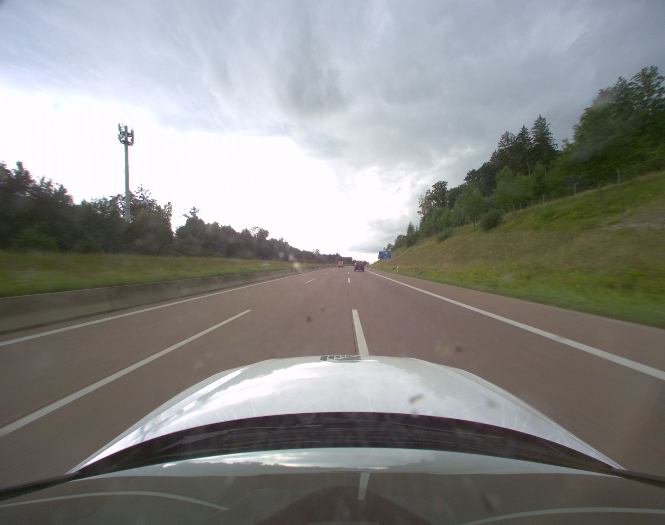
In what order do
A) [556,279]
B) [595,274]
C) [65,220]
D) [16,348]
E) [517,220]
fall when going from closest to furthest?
1. [16,348]
2. [595,274]
3. [556,279]
4. [517,220]
5. [65,220]

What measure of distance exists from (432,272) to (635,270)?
18.7 meters

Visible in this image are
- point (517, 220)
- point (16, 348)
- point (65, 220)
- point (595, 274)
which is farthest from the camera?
point (65, 220)

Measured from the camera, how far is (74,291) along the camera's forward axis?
740cm

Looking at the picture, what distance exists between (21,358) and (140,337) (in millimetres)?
1567

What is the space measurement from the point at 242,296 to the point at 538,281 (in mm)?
15098

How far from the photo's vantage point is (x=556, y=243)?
19.1 meters

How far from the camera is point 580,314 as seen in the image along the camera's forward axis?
274 inches

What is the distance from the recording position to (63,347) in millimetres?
4660

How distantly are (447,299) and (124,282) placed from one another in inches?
491

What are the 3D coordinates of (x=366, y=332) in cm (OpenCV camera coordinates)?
(65, 155, 550)

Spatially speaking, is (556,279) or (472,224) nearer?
(556,279)

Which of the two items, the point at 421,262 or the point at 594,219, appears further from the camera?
the point at 421,262

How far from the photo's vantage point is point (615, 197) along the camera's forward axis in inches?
811

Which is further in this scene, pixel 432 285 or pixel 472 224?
pixel 472 224

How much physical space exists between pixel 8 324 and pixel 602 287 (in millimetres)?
19458

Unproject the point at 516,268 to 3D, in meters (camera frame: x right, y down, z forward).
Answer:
(12.60, 0.48, 17.45)

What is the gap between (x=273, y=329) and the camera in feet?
19.1

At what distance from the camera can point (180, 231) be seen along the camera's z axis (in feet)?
257

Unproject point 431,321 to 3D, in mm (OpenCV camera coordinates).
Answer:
(2396, 1522, 6304)

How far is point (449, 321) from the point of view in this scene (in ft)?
20.9

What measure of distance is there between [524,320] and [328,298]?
680 cm

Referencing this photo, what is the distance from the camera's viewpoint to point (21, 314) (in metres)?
6.12
